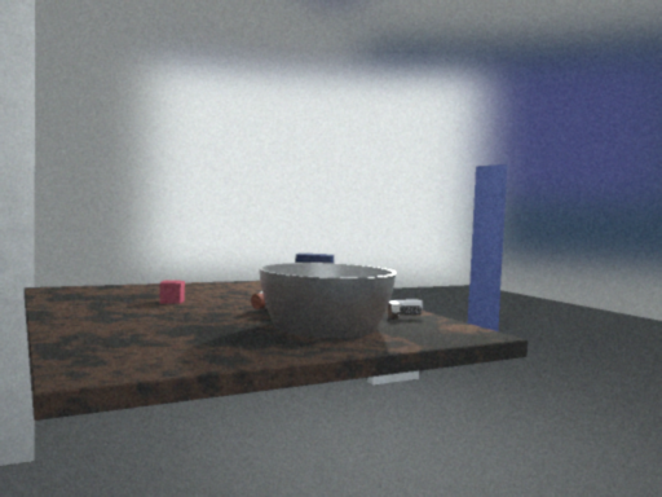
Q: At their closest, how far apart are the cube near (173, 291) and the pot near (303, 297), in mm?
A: approx. 238 millimeters
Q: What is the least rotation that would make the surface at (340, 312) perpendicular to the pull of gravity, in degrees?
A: approx. 72°
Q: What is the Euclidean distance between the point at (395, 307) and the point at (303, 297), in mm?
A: approx. 259 millimeters
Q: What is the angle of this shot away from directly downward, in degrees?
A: approx. 86°
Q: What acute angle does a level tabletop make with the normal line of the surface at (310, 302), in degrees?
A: approx. 15°
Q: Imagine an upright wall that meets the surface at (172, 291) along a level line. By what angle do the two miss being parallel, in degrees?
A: approx. 0°
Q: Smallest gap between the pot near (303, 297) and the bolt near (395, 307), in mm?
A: approx. 48 millimeters
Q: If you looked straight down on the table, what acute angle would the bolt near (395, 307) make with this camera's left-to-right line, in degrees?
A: approx. 13°
